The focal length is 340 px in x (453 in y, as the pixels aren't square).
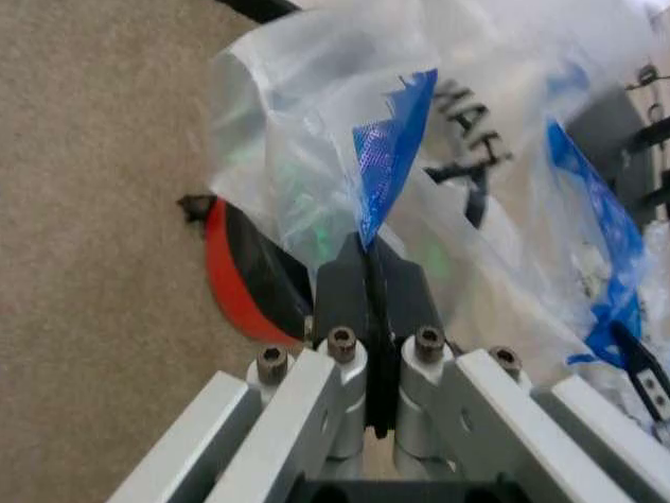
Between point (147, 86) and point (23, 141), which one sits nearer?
point (23, 141)

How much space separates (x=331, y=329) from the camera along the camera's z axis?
9.7 centimetres

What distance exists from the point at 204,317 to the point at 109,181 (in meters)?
0.17

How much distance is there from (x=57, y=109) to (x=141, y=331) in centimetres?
21.6

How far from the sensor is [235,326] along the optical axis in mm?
460

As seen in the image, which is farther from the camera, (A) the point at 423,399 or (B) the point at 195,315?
(B) the point at 195,315

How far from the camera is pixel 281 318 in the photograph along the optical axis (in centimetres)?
33.2

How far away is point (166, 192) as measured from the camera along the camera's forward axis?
44.5cm

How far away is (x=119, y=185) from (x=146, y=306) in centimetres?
11.6

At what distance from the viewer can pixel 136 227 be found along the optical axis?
41.9cm

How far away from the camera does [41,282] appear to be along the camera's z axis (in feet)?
1.18

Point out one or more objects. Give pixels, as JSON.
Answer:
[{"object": "bag", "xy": [315, 136]}, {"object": "blue strip", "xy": [383, 156]}]

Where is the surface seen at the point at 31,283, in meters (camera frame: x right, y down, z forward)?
(-0.317, 0.025, 0.355)

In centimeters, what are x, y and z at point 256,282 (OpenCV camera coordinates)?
(-7.2, 2.1, 31.4)

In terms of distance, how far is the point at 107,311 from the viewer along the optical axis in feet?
1.27

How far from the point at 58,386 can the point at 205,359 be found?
0.15m

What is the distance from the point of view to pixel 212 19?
1.700ft

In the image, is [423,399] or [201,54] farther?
[201,54]
